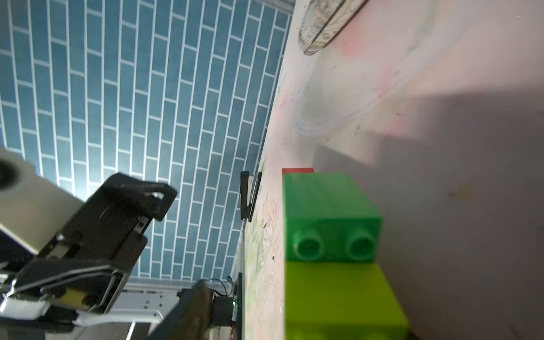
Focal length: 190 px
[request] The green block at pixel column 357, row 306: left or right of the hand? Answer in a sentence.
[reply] To grasp the green block at pixel column 357, row 306, the jaws have to slide right.
